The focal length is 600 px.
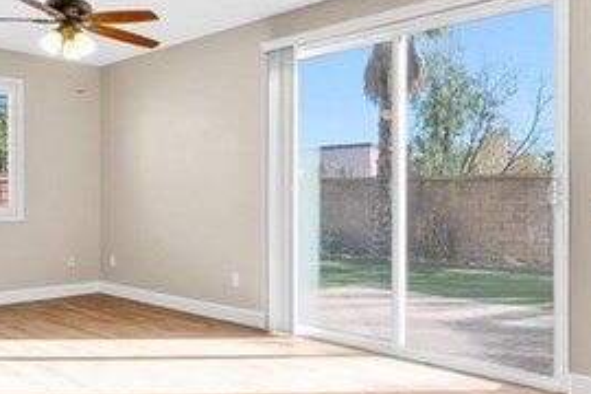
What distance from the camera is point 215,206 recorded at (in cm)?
571

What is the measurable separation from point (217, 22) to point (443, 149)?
248cm

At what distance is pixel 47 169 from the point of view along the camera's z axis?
6617mm

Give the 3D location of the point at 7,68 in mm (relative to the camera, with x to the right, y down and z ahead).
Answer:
(-2945, -1307, 6275)

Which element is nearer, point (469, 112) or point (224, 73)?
point (469, 112)

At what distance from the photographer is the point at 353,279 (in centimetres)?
473

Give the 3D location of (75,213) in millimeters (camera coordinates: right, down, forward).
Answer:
(-2477, 191, 6872)

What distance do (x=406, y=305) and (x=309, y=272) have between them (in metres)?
1.02

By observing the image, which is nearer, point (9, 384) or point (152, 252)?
point (9, 384)

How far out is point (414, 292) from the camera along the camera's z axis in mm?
4287

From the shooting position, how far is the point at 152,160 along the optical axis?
643 centimetres

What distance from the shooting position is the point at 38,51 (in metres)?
6.35

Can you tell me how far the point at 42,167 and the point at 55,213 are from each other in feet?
1.71

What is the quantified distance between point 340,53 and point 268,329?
7.75ft

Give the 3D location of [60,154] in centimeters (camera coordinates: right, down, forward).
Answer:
(-259, -47, 673)

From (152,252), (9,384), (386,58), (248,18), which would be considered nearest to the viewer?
(9,384)

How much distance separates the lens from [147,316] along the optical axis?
18.7ft

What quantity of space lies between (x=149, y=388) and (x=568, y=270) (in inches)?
98.6

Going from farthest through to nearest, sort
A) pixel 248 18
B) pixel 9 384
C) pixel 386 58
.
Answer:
pixel 248 18 → pixel 386 58 → pixel 9 384

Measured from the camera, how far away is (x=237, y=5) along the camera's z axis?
16.0 ft

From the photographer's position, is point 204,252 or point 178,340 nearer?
point 178,340

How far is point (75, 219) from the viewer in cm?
687

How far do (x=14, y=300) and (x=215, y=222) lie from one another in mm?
2398
